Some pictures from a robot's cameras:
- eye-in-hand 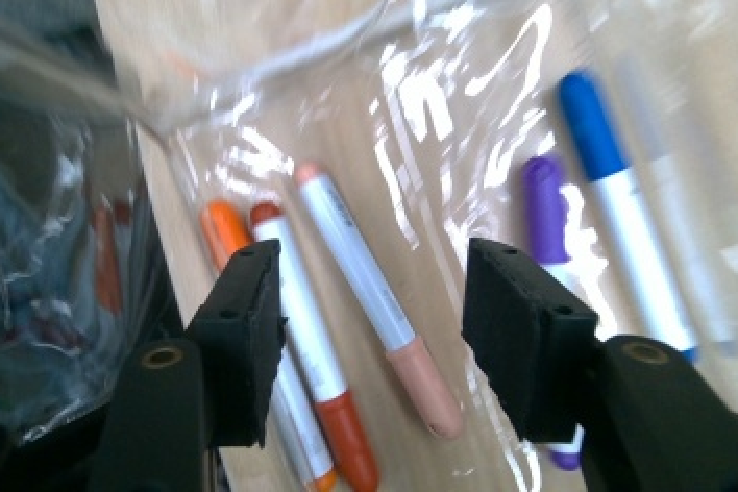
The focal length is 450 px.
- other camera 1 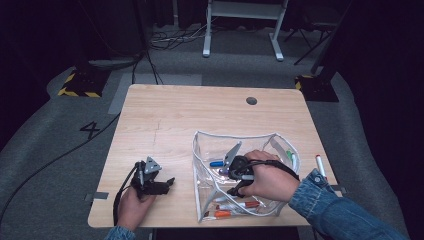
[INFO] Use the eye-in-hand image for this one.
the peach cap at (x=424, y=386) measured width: 1.5 centimeters
